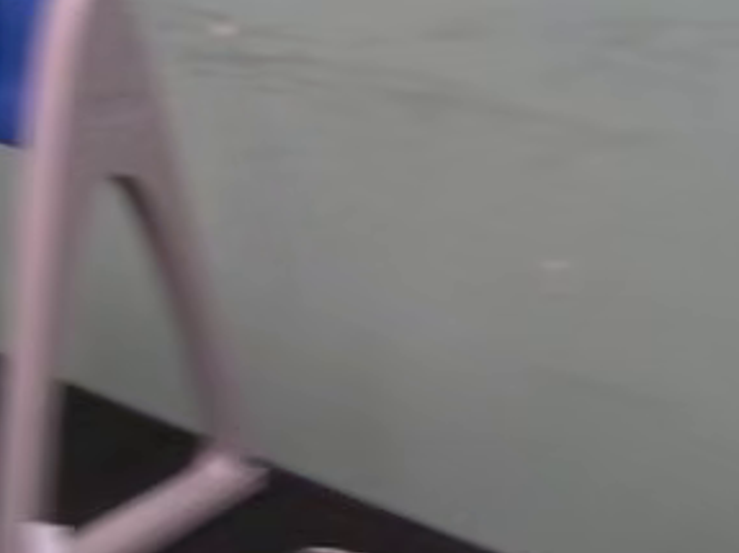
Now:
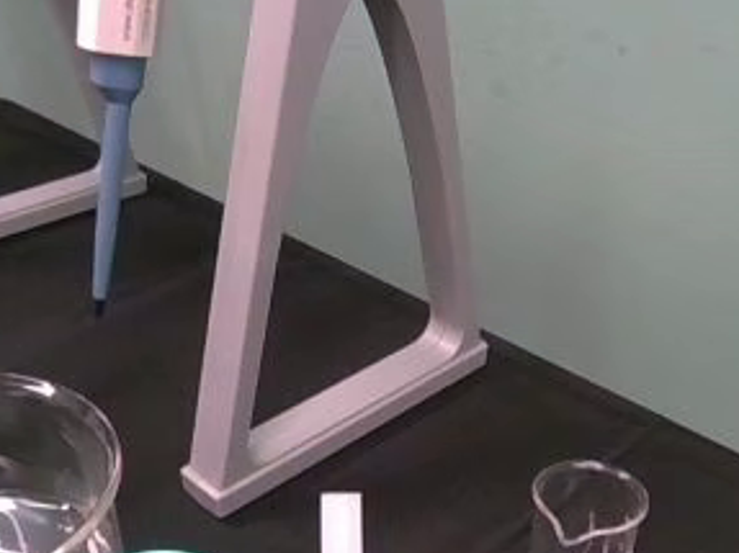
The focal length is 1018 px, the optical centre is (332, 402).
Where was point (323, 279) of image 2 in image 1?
[120, 424]
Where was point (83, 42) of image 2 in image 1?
out of view
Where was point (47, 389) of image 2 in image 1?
out of view
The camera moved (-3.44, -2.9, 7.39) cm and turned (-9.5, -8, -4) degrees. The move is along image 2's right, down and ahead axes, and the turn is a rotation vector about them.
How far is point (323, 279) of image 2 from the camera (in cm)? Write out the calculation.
Same point in image 1: (120, 424)
Lens distortion: small
With the camera's turn undone = (120, 424) rotated by (9.5, 8, 4) degrees = (269, 245)
Parallax in x = 269 - 323 = -54 px
Pixels from centre = 269 - 332 = -63 px
Depth = (focal length × move right - pixels from centre × move ahead) / parallax = (1018 × (-3.44) - (-63) × 7.39) / (-54) = (-3501.92 - (-465.57)) / (-54) = -3036.35 / (-54) = 56.2 cm
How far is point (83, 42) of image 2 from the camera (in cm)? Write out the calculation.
Same point in image 1: out of view, so can't triangulate
Estimated depth ≈ 36.7 cm
